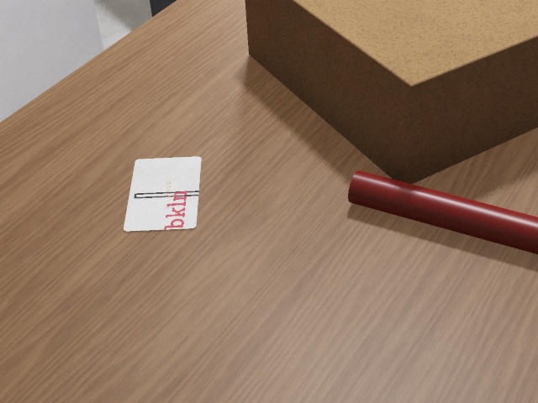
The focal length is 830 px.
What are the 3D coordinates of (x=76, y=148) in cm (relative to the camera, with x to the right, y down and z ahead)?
(-16.1, -4.5, 69.1)

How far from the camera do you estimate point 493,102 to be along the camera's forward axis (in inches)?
24.87

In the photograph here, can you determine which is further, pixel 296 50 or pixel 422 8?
pixel 296 50

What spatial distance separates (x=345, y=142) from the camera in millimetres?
681

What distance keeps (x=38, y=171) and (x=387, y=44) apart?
29.6cm

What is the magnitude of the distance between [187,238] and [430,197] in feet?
0.583

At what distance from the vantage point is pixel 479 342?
519 millimetres

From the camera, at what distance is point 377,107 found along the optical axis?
62.0 cm

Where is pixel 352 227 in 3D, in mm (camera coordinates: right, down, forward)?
(61, 19, 604)

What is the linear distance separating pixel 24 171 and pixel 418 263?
0.324 m

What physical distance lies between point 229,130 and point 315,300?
205 millimetres

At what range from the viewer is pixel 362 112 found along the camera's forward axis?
0.643 meters

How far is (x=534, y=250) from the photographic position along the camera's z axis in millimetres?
564

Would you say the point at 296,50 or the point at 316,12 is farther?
the point at 296,50

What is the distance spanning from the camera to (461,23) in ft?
2.076

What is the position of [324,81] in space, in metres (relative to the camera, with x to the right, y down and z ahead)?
(0.045, -0.099, 0.679)

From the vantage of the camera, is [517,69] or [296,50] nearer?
[517,69]

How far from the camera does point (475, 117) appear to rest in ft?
2.070

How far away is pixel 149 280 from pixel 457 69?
264 mm

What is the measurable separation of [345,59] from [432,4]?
8.8cm

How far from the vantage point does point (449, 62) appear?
592 millimetres
